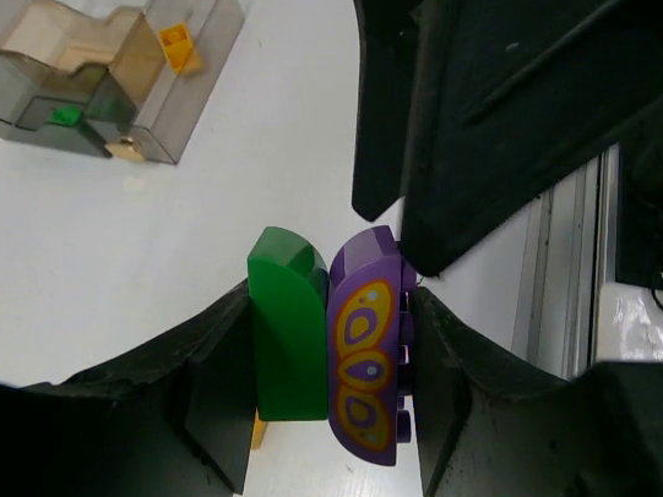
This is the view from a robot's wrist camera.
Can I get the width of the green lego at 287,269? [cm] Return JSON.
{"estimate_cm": 1.8}
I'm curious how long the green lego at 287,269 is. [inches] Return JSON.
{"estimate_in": 2.1}
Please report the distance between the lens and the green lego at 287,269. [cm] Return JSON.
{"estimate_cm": 11.9}
